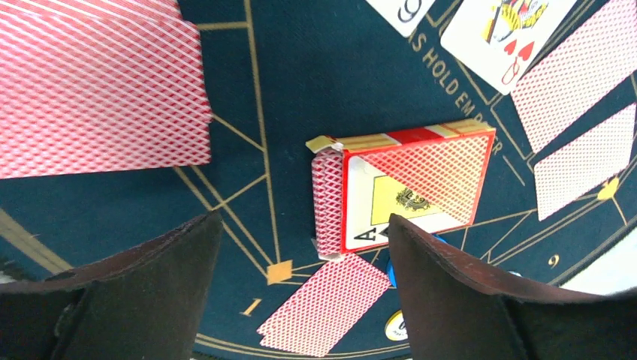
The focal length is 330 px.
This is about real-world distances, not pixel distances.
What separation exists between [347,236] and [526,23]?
0.499ft

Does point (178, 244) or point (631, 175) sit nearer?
point (178, 244)

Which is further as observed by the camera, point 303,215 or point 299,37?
point 303,215

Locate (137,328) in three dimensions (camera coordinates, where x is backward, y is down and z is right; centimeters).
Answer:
(-8.2, 3.7, -4.6)

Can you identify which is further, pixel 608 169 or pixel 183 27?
pixel 608 169

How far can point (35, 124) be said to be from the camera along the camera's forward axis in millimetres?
130

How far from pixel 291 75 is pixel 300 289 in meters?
0.141

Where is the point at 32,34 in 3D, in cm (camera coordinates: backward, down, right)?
(-11.7, -5.4, -10.4)

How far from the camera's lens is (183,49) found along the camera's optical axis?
13.3 cm

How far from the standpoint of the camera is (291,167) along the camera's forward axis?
0.572 ft

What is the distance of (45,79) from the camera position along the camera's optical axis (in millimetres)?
124

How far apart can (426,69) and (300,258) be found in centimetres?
13.3

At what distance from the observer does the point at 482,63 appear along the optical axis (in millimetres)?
178

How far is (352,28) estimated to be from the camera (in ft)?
0.491

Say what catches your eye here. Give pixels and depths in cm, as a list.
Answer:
- red playing-card box [409,188]: 17.7 cm

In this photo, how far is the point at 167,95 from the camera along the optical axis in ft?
0.458

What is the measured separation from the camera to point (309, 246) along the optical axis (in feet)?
0.670

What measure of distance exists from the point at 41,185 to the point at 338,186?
5.28 inches
